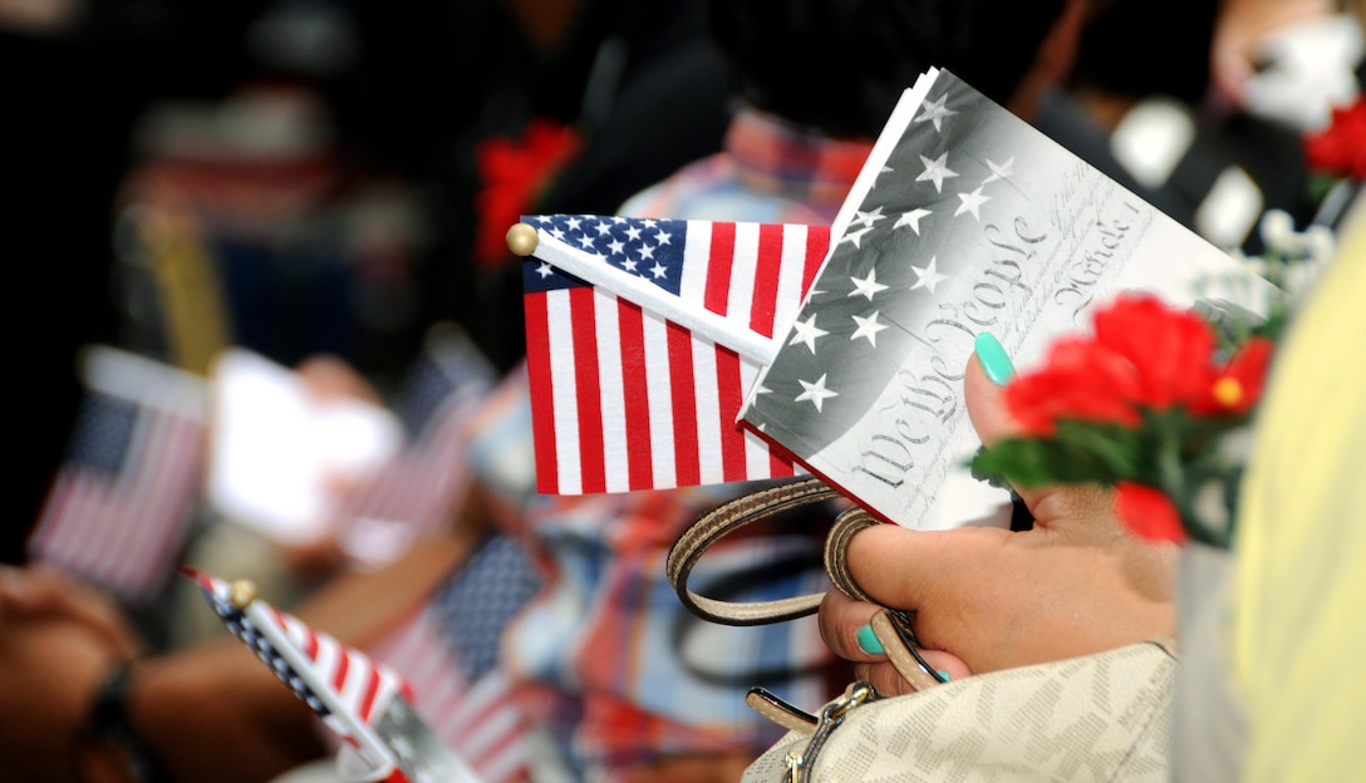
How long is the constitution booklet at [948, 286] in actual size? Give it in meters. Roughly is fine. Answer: 0.15 meters
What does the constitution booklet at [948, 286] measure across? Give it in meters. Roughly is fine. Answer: 0.09 meters
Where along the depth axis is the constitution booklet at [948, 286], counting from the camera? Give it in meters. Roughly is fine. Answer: 0.68 meters
